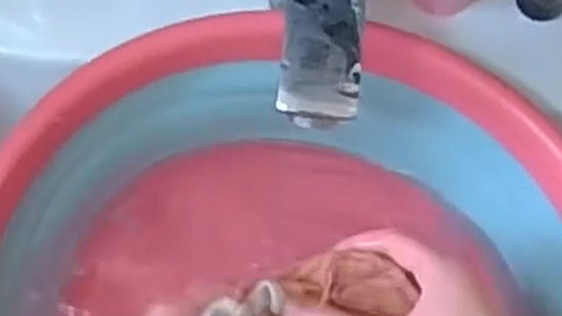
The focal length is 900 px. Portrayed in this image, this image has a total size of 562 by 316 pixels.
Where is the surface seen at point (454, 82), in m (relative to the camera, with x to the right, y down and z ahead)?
(0.096, -0.043, 0.523)

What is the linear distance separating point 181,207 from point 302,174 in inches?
3.53

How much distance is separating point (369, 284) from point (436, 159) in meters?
0.124

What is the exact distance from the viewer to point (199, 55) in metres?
0.528

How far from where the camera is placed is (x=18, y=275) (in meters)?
0.512

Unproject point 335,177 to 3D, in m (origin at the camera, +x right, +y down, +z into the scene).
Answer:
(0.037, 0.013, 0.640)

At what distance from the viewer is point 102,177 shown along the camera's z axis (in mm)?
533

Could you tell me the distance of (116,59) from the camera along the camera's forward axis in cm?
50.9

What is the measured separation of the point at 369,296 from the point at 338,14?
0.142m

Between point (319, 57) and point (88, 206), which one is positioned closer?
point (319, 57)

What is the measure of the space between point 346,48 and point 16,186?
203 millimetres

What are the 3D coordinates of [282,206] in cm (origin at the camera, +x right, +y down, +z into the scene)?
(0.0, 3.3, 62.7)

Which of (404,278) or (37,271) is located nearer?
(404,278)

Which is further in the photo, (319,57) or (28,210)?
(28,210)

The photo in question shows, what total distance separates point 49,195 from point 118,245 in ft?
0.272

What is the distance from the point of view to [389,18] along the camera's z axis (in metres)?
0.568

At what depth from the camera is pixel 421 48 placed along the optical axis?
0.525 m

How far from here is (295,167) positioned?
649 millimetres

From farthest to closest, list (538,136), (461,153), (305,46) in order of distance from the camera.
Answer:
(461,153)
(538,136)
(305,46)

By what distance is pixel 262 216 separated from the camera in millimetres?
621

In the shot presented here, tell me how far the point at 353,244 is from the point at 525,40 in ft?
0.705

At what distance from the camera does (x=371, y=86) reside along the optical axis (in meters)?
0.573

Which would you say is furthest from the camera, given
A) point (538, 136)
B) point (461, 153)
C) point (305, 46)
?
point (461, 153)
